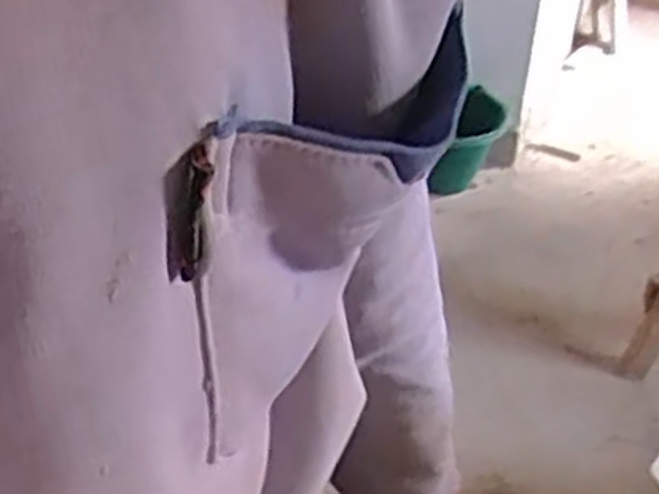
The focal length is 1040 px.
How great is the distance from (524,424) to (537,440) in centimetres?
5.3

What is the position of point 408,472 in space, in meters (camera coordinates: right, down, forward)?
(0.039, 0.112, 0.508)

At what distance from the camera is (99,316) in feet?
0.668

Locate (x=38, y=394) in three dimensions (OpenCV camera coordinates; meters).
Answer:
(-0.058, 0.030, 0.206)

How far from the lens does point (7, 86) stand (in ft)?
0.582

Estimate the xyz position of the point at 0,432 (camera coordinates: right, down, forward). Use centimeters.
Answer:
(-6.7, 3.8, 20.8)

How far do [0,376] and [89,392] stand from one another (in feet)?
0.058

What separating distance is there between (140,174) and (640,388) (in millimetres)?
1680

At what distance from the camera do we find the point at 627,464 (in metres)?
1.648

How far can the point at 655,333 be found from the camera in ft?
5.683

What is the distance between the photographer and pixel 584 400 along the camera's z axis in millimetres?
1845

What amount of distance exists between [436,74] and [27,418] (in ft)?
0.393

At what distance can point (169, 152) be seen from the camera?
0.658ft

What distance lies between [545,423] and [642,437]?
0.726 feet

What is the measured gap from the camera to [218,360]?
0.241m

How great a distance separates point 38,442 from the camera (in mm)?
210

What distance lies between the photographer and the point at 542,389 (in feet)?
6.333
